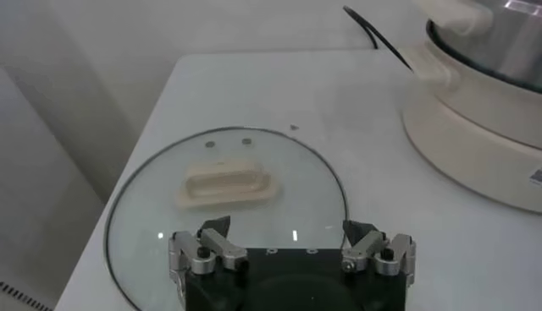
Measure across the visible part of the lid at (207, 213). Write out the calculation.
True span ≈ 28.6 cm
Endpoints: (105, 253), (329, 166)
Apparent span = √((329 − 105)² + (253 − 166)²) = 240 px
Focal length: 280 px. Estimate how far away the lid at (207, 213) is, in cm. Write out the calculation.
Distance = focal length × true span / apparent span = 280 × 28.6 / 240 = 33.4 cm
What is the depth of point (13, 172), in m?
0.529
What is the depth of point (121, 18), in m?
0.571
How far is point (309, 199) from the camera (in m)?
0.344
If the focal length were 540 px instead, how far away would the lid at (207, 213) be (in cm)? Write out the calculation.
Distance = focal length × true span / apparent span = 540 × 28.6 / 240 = 64.3 cm
